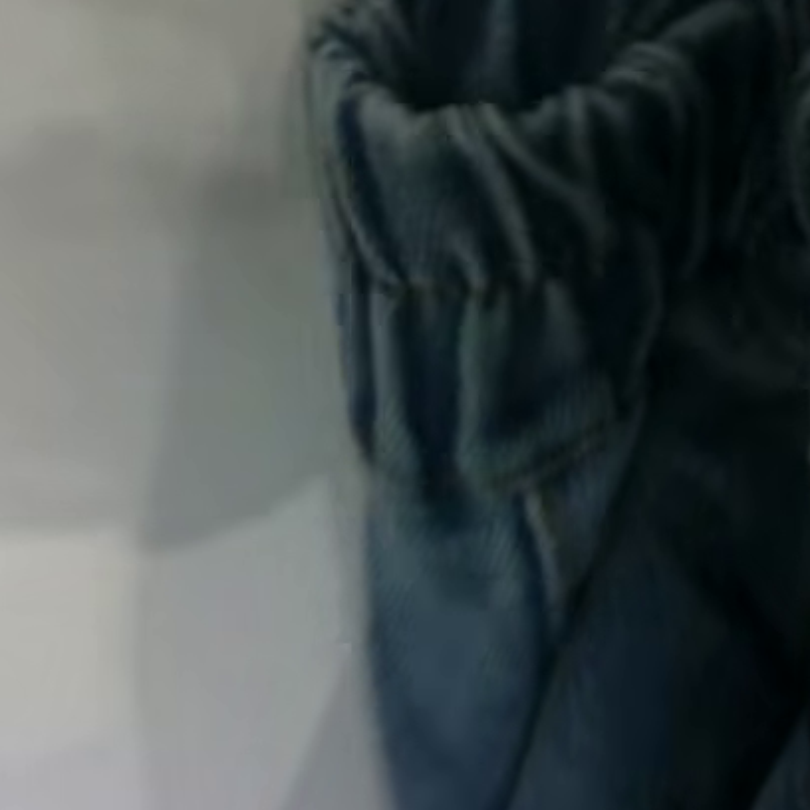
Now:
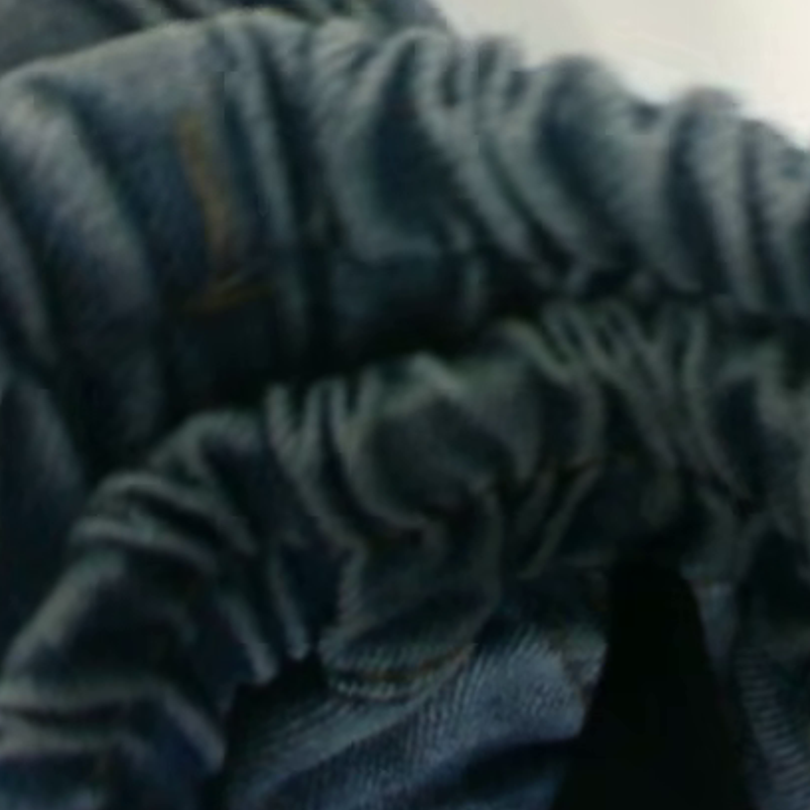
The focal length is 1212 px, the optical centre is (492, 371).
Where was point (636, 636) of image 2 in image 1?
on the gripper
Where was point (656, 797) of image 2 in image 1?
on the gripper
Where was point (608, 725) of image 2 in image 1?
on the gripper
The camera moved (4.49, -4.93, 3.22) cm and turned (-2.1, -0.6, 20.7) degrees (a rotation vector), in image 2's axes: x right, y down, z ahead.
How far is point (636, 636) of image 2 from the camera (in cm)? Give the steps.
Same point in image 1: it moves with the camera, so can't triangulate
Estimated depth ≈ 10.8 cm
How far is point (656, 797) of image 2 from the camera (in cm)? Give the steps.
Same point in image 1: it moves with the camera, so can't triangulate
Estimated depth ≈ 8.5 cm
